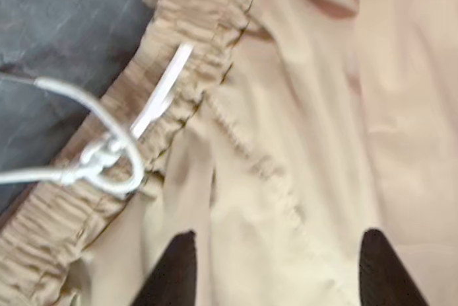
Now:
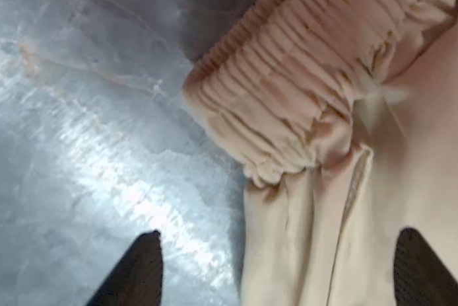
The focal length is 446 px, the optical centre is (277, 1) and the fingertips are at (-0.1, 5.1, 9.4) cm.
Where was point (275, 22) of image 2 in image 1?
[6, 229]
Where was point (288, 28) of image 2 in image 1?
[13, 231]
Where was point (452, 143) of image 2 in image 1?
[124, 280]
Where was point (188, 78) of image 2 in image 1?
out of view
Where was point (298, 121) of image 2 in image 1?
[25, 284]
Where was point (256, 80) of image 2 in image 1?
out of view
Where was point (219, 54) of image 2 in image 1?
out of view
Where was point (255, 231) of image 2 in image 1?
out of view
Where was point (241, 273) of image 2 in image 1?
out of view
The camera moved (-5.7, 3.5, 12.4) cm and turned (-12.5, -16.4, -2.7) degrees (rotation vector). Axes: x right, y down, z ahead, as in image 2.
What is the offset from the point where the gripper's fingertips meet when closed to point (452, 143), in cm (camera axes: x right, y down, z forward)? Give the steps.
Match in image 1: (124, 280)
Lens distortion: small
Corrected for the turn = (124, 280) rotated by (12.5, 16.4, 2.7) degrees = (257, 145)
Shift in x = 257 - 452 = -195 px
Pixels from centre = 257 - 277 = -20 px
Depth = (focal length * move right - pixels from centre * move ahead) / shift = (446 * (-5.7) - (-20) * 12.4) / (-195) = (-2542.2 - (-248)) / (-195) = -2294.2 / (-195) = 11.8 cm
Right of the camera ~ 4.6 cm
Down from the camera ~ 3.5 cm
Offset = (right, down, depth) - fingertips = (4.6, 3.5, 11.8) - (-0.1, 5.1, 9.4) = (4.7, -1.6, 2.4) cm
If I closed now, would that point be between the fingertips? no
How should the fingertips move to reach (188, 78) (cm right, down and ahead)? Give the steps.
Match in image 1: out of view, so can't triangulate
Depth by eye ~ 12.4 cm
Right of the camera = (x - centre x) * depth / focal length = (188 - 277) * 12.4 / 446 = -2.5 cm
Down from the camera = (y - centre y) * depth / focal length = (78 - 1) * 12.4 / 446 = 2.1 cm
Offset = (right, down, depth) - fingertips = (-2.5, 2.1, 12.4) - (-0.1, 5.1, 9.4) = (-2.4, -3.0, 3.0) cm
If I closed now, would that point be between the fingertips? no
